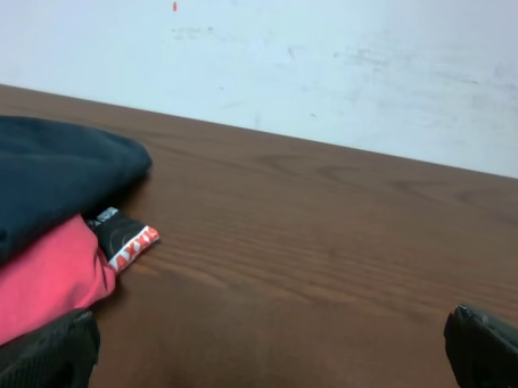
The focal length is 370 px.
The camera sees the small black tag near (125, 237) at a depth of 32 centimeters.
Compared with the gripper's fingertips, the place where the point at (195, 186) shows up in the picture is higher.
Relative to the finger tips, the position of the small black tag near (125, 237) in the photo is higher.
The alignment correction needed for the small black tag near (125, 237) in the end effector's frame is 13 centimeters left and 10 centimeters down.
